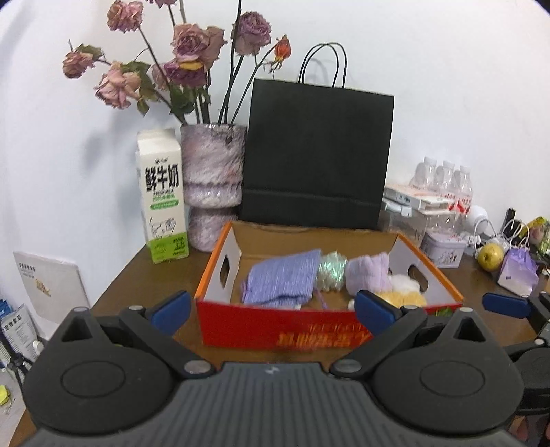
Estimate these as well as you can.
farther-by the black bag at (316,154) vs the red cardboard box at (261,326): 17.4 cm
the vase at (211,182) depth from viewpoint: 42.4 cm
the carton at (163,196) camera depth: 40.3 cm
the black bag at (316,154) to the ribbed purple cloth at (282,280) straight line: 22.9 cm
